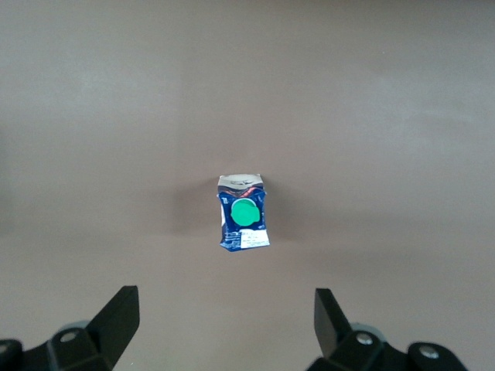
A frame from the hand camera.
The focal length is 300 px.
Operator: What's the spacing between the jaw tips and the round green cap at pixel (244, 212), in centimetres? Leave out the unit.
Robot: 21.6
